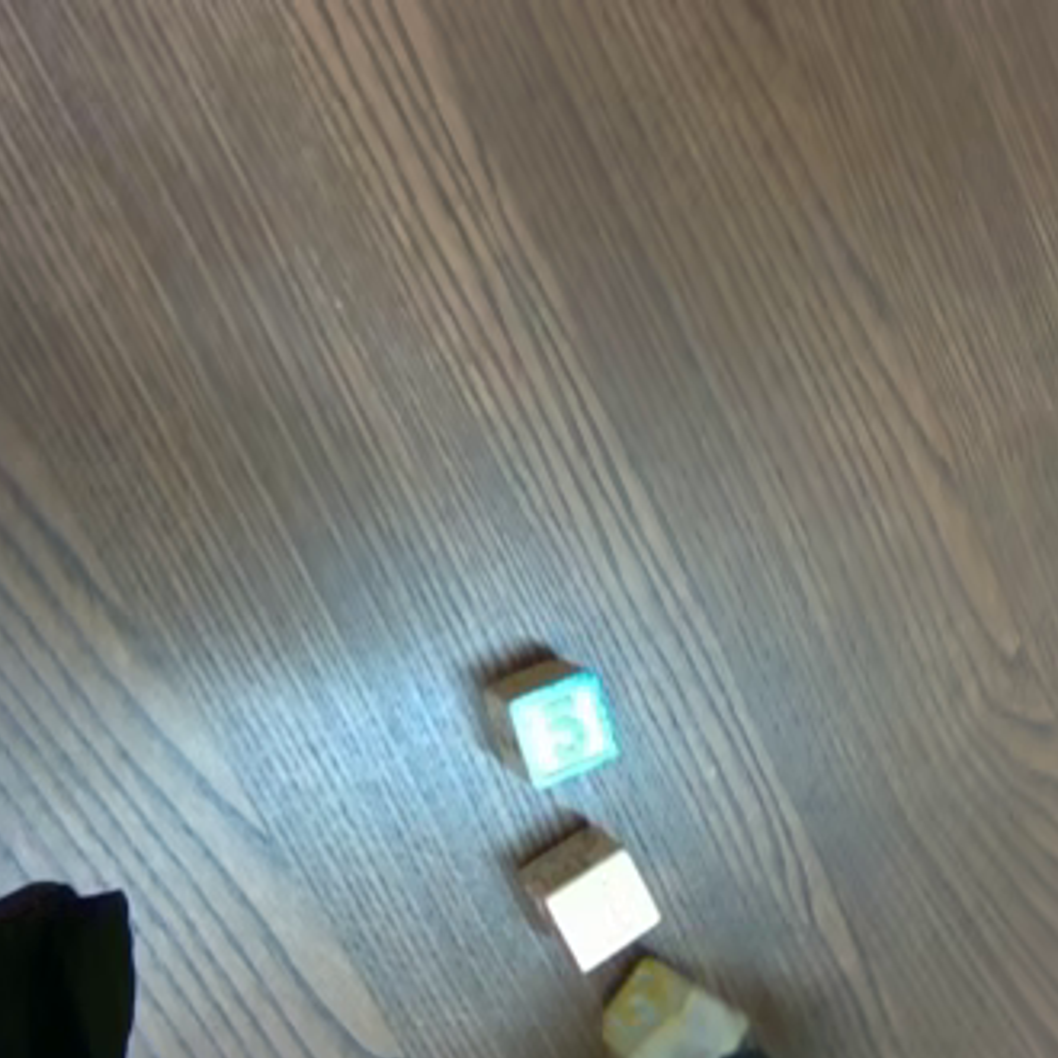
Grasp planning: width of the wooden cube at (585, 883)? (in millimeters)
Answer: 31 mm.
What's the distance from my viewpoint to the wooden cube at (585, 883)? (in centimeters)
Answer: 32.7 cm.
